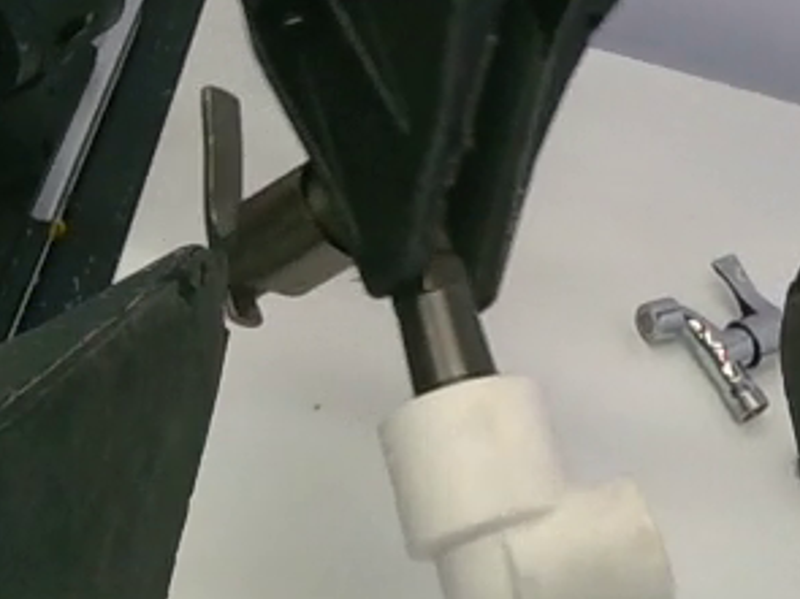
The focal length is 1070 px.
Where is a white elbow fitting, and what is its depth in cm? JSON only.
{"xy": [557, 581], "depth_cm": 20.2}
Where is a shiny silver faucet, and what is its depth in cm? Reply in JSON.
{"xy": [733, 350], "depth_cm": 58.1}
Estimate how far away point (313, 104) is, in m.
0.251
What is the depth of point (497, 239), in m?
0.255
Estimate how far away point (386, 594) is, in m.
0.434
